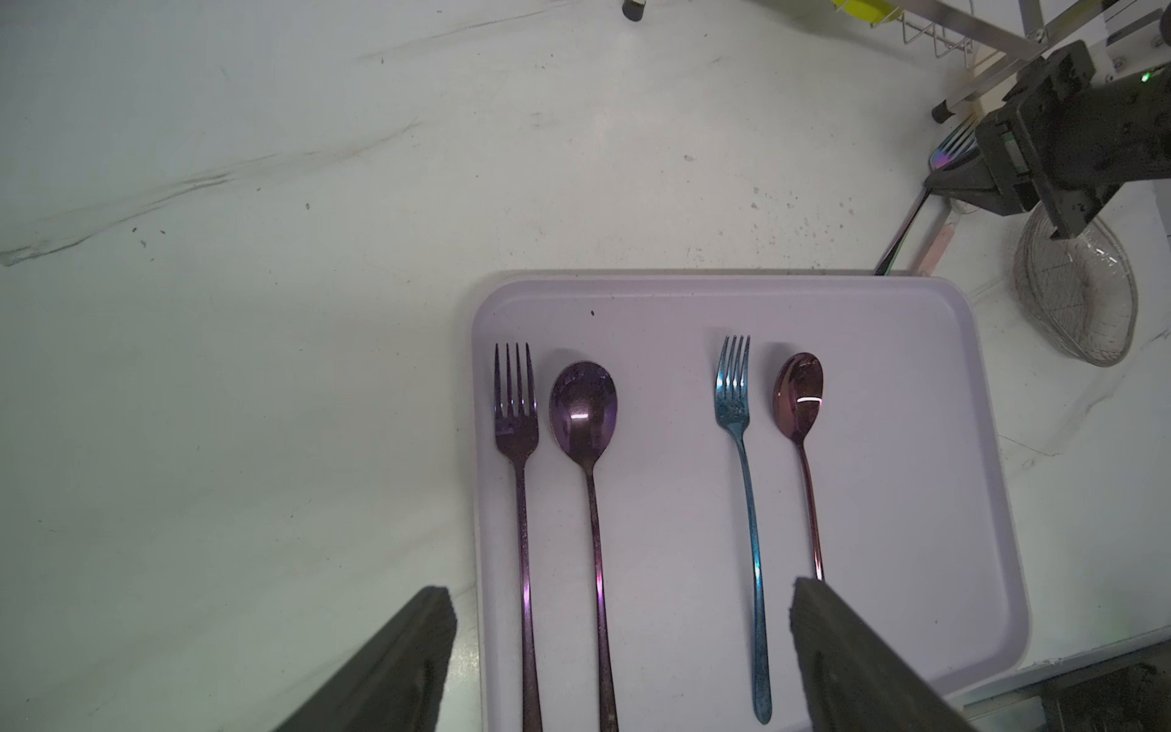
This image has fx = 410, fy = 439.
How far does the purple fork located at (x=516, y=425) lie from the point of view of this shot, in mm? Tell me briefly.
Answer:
227 millimetres from the camera.
